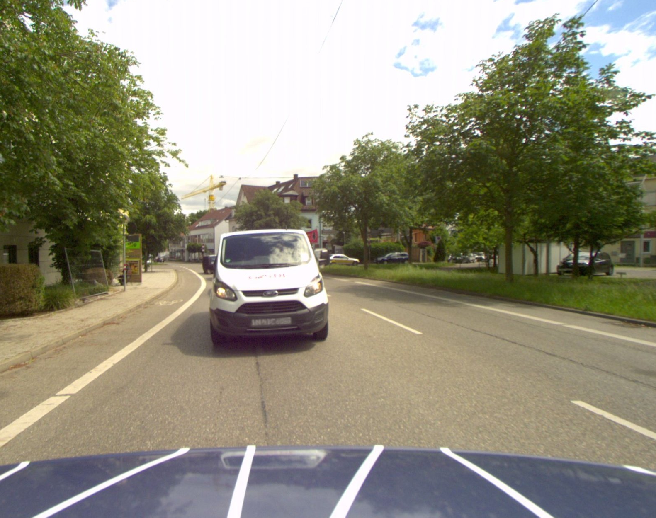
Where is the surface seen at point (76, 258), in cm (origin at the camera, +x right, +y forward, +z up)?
(-931, 1236, 3)

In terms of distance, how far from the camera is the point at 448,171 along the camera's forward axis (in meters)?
13.4

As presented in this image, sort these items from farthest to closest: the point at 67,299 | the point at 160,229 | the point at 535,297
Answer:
1. the point at 160,229
2. the point at 535,297
3. the point at 67,299

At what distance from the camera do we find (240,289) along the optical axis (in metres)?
5.57

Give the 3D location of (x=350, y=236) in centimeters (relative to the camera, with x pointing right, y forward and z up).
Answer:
(215, 4955, 282)

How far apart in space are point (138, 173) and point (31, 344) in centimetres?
748

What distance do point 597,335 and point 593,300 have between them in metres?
3.24

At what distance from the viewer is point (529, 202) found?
15.1 meters

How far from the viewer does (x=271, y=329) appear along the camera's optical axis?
16.8 feet

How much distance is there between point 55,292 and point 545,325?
46.1 feet

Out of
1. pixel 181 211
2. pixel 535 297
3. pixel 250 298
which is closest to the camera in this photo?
pixel 250 298

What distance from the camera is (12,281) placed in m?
8.31

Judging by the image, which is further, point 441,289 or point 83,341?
point 441,289

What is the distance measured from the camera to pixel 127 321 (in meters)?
9.56

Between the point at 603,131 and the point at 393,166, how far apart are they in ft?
46.2

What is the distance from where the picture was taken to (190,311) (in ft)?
35.2

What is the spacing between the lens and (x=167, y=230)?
119 ft

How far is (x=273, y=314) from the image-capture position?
5627 mm

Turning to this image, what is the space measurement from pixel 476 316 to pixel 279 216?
35002 mm

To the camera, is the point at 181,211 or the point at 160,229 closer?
the point at 160,229

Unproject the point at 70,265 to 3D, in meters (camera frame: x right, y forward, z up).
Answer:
(-9.27, 11.96, -0.22)

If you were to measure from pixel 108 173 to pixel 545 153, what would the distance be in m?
13.1

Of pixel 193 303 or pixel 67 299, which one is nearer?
pixel 67 299
